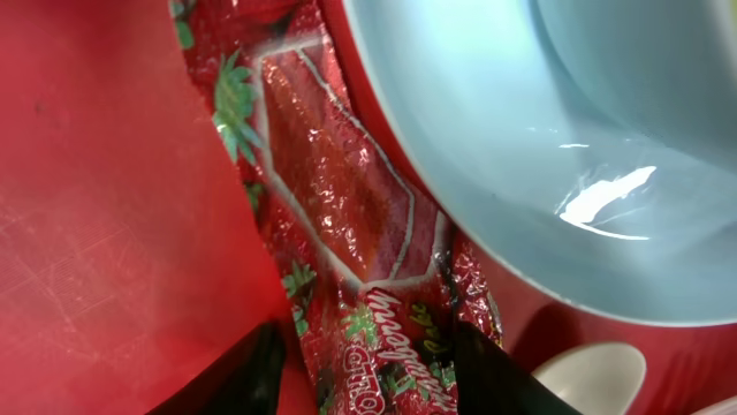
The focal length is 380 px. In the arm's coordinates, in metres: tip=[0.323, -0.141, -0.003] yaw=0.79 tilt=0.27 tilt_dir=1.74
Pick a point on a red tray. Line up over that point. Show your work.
Red tray: pixel (105, 232)
Where the gripper would land: (364, 338)
Error right in the image ≈ -0.061 m
Error up in the image ≈ 0.030 m
Image right, in the arm's axes = (cos(yaw), sin(yaw)) = (cos(0.79), sin(0.79)) = (0.704, 0.710)
Image up, in the arm's axes = (-sin(yaw), cos(yaw)) = (-0.710, 0.704)
Move = error right · image right + error up · image up = -0.061 · (0.704, 0.710) + 0.030 · (-0.710, 0.704) = (-0.064, -0.022) m
Target = tip + move = (0.323, -0.141) + (-0.064, -0.022) = (0.259, -0.163) m
Length of the move = √((-0.064)² + (-0.022)²) = 0.068 m
Lined up already (within 0.02 m)? 0.068 ≥ 0.02, so no
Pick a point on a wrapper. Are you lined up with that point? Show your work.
Wrapper: pixel (347, 219)
Where the gripper would land: (364, 338)
Error right in the image ≈ -0.005 m
Error up in the image ≈ 0.033 m
Image right, in the arm's axes = (cos(yaw), sin(yaw)) = (cos(0.79), sin(0.79)) = (0.704, 0.710)
Image up, in the arm's axes = (-sin(yaw), cos(yaw)) = (-0.710, 0.704)
Move = error right · image right + error up · image up = -0.005 · (0.704, 0.710) + 0.033 · (-0.710, 0.704) = (-0.027, 0.020) m
Target = tip + move = (0.323, -0.141) + (-0.027, 0.020) = (0.296, -0.121) m
Length of the move = √((-0.027)² + 0.020²) = 0.034 m
Lined up (within 0.02 m)? 0.034 ≥ 0.02, so no
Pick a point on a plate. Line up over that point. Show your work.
Plate: pixel (553, 151)
Where the gripper would land: (364, 338)
Error right in the image ≈ 0.050 m
Error up in the image ≈ 0.047 m
Image right, in the arm's axes = (cos(yaw), sin(yaw)) = (cos(0.79), sin(0.79)) = (0.704, 0.710)
Image up, in the arm's axes = (-sin(yaw), cos(yaw)) = (-0.710, 0.704)
Move = error right · image right + error up · image up = 0.050 · (0.704, 0.710) + 0.047 · (-0.710, 0.704) = (0.002, 0.069) m
Target = tip + move = (0.323, -0.141) + (0.002, 0.069) = (0.325, -0.072) m
Length of the move = √(0.002² + 0.069²) = 0.069 m
Lined up already (within 0.02 m)? 0.069 ≥ 0.02, so no
